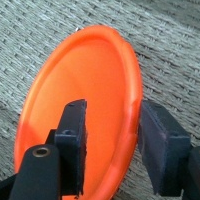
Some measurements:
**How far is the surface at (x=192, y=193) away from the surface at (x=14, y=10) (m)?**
The distance is about 0.270 m.

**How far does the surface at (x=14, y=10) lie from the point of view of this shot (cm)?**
25.8 cm from the camera.

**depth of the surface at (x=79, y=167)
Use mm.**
I'd say 74 mm.

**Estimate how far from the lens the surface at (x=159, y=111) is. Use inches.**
The camera is 3.5 in from the surface at (x=159, y=111).

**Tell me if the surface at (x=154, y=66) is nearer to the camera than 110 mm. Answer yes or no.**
no

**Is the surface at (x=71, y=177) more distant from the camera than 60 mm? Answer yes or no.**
yes

